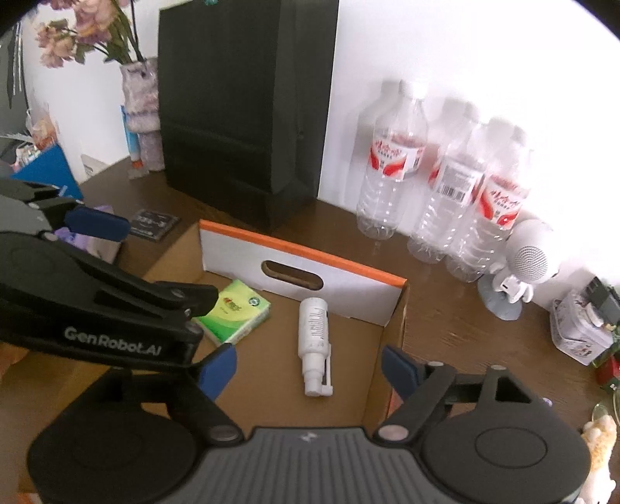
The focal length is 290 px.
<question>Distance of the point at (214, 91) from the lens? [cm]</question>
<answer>Somewhere near 28.1 cm.</answer>
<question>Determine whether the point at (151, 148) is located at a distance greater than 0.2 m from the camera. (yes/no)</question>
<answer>Yes</answer>
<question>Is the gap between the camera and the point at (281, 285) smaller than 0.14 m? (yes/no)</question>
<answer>No</answer>
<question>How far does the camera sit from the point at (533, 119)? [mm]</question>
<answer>Roughly 220 mm.</answer>
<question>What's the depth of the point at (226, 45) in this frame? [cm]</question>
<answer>Its depth is about 23.2 cm.</answer>
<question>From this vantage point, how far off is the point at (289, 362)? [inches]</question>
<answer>That's 10.3 in.</answer>
